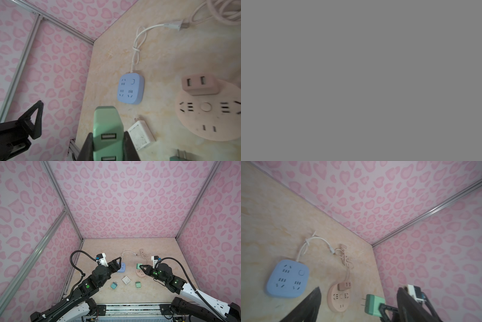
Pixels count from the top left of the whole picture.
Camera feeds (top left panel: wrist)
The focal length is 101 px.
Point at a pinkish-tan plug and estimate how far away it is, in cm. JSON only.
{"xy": [199, 85], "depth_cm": 16.2}
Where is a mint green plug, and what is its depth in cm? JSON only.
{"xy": [107, 123], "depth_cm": 8.0}
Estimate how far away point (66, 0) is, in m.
0.578
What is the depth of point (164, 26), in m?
0.296
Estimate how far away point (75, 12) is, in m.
0.637
